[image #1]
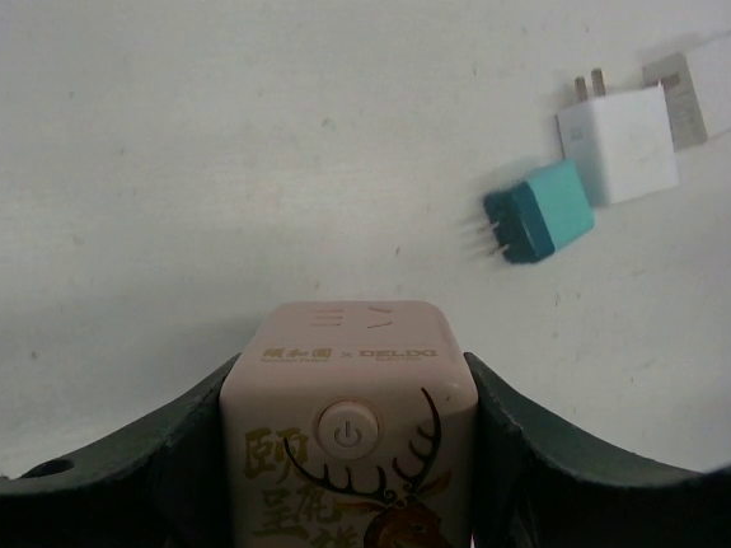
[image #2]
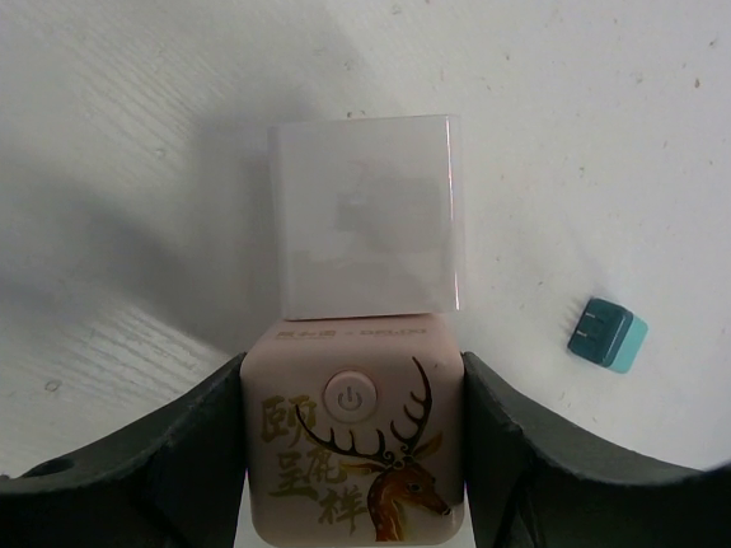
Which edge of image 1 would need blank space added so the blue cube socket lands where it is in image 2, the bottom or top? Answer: top
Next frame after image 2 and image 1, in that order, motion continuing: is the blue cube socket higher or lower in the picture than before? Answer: higher
